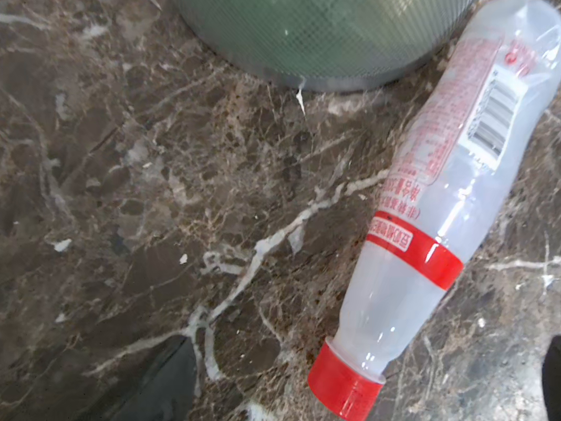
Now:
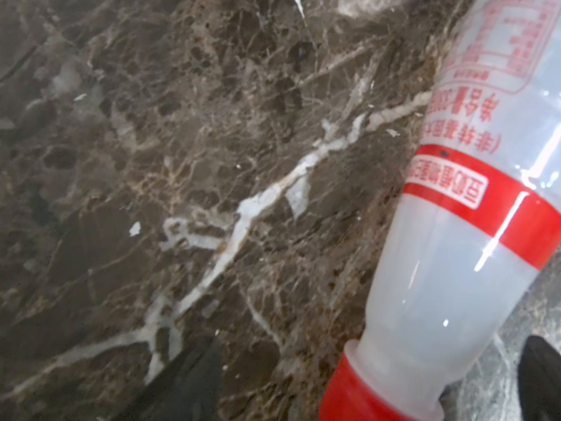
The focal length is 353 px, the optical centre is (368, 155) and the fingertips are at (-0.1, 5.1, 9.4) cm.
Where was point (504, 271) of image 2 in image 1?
[425, 293]
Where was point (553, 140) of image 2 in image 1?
[452, 213]
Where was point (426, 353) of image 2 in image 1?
[376, 344]
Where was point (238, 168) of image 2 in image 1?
[256, 218]
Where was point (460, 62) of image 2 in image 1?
[401, 162]
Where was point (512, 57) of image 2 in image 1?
[429, 164]
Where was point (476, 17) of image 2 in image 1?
[412, 134]
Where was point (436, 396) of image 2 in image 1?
[382, 368]
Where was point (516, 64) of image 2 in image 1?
[430, 168]
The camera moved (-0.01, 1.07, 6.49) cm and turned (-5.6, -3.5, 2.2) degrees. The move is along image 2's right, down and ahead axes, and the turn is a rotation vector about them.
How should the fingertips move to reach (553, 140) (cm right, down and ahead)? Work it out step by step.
In image 1: (452, 213)
Lens distortion: small
Corrected for the turn = (452, 213) rotated by (5.6, 3.5, -2.2) degrees = (476, 175)
Parallax in x = 476 − 553 = -77 px
Pixels from centre = 476 − 368 = 108 px
Depth = (focal length × move right − pixels from centre × move ahead) ÷ parallax = (353 × (-0.01) − 108 × 6.49) ÷ (-77) = (-3.53 − 700.92) ÷ (-77) = -704.45 ÷ (-77) = 9.1 cm
Right of the camera = (x − centre x) × depth ÷ focal length = (553 − 368) × 9.1 ÷ 353 = 4.8 cm
Down from the camera = (y − centre y) × depth ÷ focal length = (140 − 155) × 9.1 ÷ 353 = -0.4 cm
From the fingertips = (right, down, depth) − fingertips = (4.8, -0.4, 9.1) − (-0.1, 5.1, 9.4) = (4.9, -5.5, -0.3) cm
If I closed now, would that point be between the fingertips? no
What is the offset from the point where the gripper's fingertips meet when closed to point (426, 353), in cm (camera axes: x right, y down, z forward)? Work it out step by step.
In image 1: (376, 344)
Lens distortion: small, but non-square pixels can throw off triangulation
Estimated depth ≈ 8.7 cm
Right of the camera ≈ 1.4 cm
Down from the camera ≈ 4.6 cm
From the fingertips = (right, down, depth) − fingertips = (1.4, 4.6, 8.7) − (-0.1, 5.1, 9.4) = (1.5, -0.5, -0.7) cm
If I closed now, would that point be between the fingertips? yes
